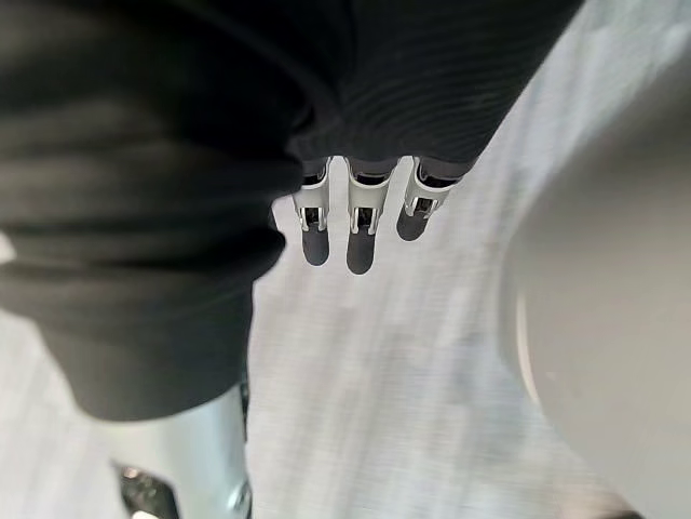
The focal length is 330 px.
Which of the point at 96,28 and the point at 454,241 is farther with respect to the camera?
the point at 454,241

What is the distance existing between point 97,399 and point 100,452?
1.13 meters

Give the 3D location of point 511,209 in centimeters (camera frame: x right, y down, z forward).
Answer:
(28.9, -10.3, 53.9)

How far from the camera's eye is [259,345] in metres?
0.72

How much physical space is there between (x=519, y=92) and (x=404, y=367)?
54.0 centimetres

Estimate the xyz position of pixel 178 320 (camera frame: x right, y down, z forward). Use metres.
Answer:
(-0.027, 0.008, 0.056)

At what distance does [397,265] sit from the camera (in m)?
0.61

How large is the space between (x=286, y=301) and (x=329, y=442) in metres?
0.29

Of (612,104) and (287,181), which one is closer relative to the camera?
(287,181)

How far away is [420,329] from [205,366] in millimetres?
538

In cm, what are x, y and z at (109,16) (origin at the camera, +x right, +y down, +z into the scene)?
(-2.3, -2.6, 3.3)

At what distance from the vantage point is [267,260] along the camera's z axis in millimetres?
67

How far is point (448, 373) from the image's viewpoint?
0.53m

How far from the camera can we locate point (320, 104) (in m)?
0.06

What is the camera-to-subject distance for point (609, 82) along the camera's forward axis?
0.52 m

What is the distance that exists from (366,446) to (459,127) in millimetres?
601

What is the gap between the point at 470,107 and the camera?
65mm

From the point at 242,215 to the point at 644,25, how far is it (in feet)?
2.60

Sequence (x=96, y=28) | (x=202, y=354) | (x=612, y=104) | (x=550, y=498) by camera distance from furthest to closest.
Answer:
(x=612, y=104) > (x=550, y=498) > (x=202, y=354) > (x=96, y=28)

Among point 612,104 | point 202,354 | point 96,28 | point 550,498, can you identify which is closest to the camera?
point 96,28

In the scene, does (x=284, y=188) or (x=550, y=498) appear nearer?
(x=284, y=188)

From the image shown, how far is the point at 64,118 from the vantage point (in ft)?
0.11

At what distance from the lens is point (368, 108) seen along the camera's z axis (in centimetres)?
6.6
